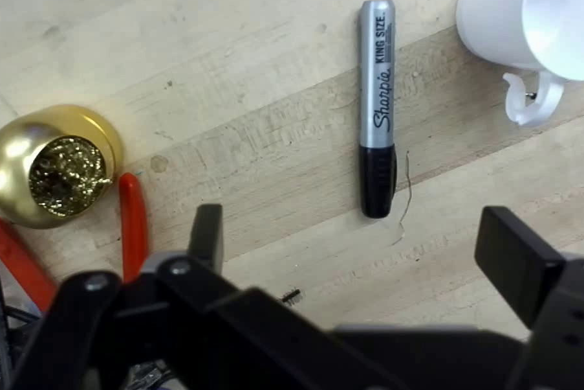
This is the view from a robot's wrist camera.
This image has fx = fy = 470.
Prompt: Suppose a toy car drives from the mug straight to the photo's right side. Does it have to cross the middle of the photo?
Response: No

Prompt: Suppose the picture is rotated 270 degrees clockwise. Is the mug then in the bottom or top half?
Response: Top

